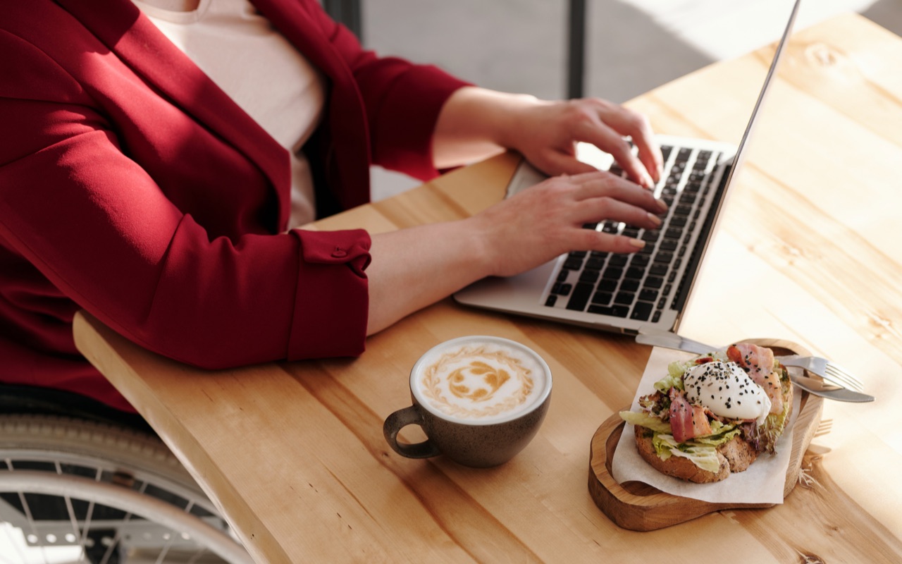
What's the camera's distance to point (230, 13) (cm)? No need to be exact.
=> 131 centimeters
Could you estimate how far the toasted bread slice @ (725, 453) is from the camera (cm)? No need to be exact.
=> 97 centimeters
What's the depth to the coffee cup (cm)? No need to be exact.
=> 98 centimeters
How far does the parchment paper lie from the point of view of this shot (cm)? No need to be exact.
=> 96 centimeters
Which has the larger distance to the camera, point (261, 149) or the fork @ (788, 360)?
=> Point (261, 149)
